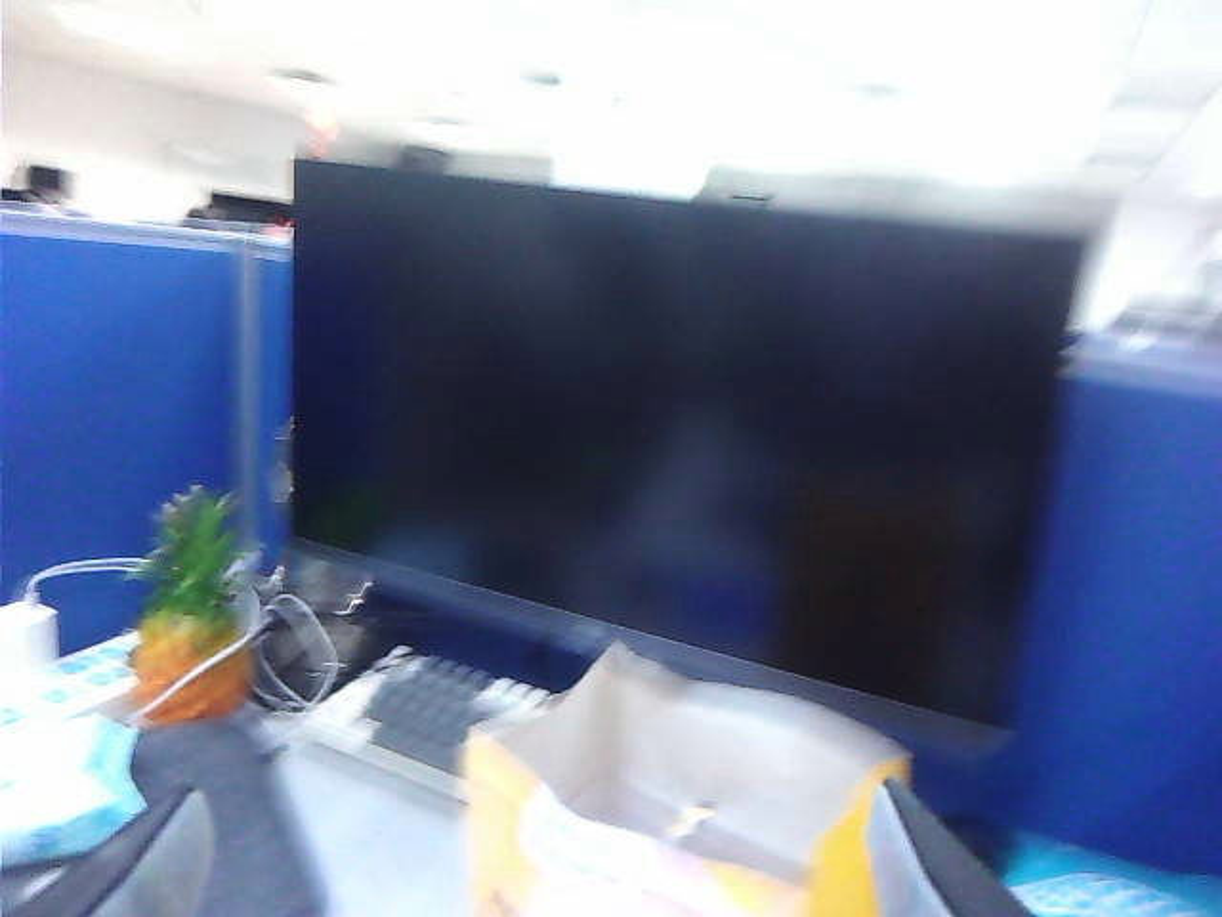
Input: Let's figure out how wide the big dark monitor is. Tell me briefly.
Output: About 33.7 cm, judging by the image.
Input: Of the keyboard and the big dark monitor, which lies nearer to the camera? Tell me briefly.
Output: The big dark monitor, by the look of it.
Input: I'm curious how long the big dark monitor is. Tell me briefly.
Output: around 60.4 cm
Input: Which is nearer in depth, the small pineapple or the yellow bag? Tell me briefly.
Output: The yellow bag is closest.
Input: Work out how far the big dark monitor at (669, 459) is from the small pineapple at (186, 639). Tell me briefly.
Output: I get 46.7 cm.
